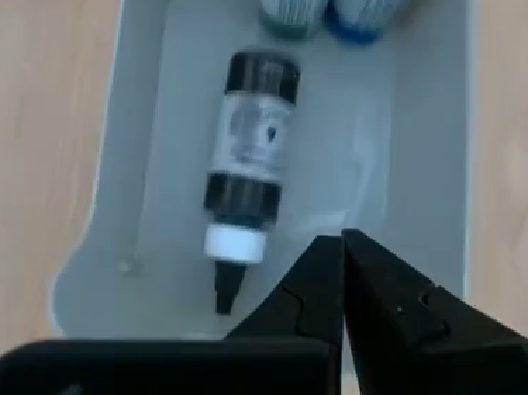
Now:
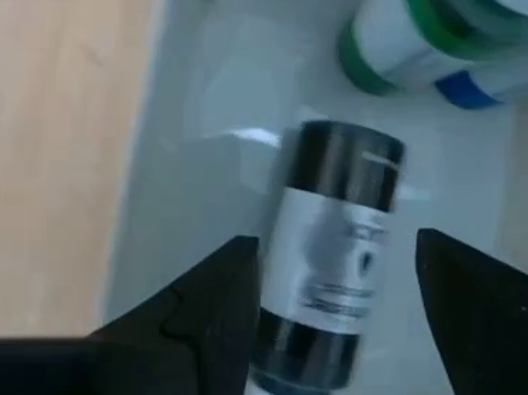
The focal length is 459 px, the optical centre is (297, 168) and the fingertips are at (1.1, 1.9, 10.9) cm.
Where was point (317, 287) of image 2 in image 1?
[239, 148]
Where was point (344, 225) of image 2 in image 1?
[254, 110]
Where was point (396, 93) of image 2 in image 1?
[301, 38]
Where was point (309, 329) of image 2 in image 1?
[238, 176]
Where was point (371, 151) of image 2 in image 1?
[270, 64]
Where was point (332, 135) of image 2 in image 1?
[248, 59]
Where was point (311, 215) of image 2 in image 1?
[234, 106]
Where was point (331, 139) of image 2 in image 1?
[247, 61]
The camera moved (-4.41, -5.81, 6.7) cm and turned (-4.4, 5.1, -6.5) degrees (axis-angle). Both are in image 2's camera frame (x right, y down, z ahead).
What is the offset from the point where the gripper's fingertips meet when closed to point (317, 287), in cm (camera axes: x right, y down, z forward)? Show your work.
Match in image 1: (239, 148)
Lens distortion: small
Without the rotation = (239, 148) rotated by (4.4, -5.1, 6.5) degrees = (201, 103)
Parallax in y = 103 - 287 = -184 px
Pixels from centre = 103 - 168 = -65 px
Depth = (focal length × move down - pixels from centre × move ahead) / parallax = (459 × (-5.81) - (-65) × 6.7) / (-184) = (-2666.79 - (-435.5)) / (-184) = -2231.29 / (-184) = 12.1 cm
Right of the camera = (x - centre x) × depth / focal length = (317 - 297) × 12.1 / 459 = 0.5 cm
Down from the camera = (y - centre y) × depth / focal length = (287 - 168) × 12.1 / 459 = 3.1 cm
Offset = (right, down, depth) - fingertips = (0.5, 3.1, 12.1) - (1.1, 1.9, 10.9) = (-0.6, 1.2, 1.2) cm
Between the fingers? maybe
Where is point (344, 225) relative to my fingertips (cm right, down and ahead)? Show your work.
Match in image 1: (254, 110)
Lens distortion: small
Without the rotation = (254, 110) rotated by (4.4, -5.1, 6.5) degrees = (221, 66)
Parallax in y = 66 - 225 = -159 px
Pixels from centre = 66 - 168 = -102 px
Depth = (focal length × move down - pixels from centre × move ahead) / parallax = (459 × (-5.81) - (-102) × 6.7) / (-159) = (-2666.79 - (-683.4)) / (-159) = -1983.39 / (-159) = 12.5 cm
Right of the camera = (x - centre x) × depth / focal length = (344 - 297) × 12.5 / 459 = 1.3 cm
Down from the camera = (y - centre y) × depth / focal length = (225 - 168) × 12.5 / 459 = 1.6 cm
Offset = (right, down, depth) - fingertips = (1.3, 1.6, 12.5) - (1.1, 1.9, 10.9) = (0.2, -0.3, 1.6) cm
Between the fingers? no
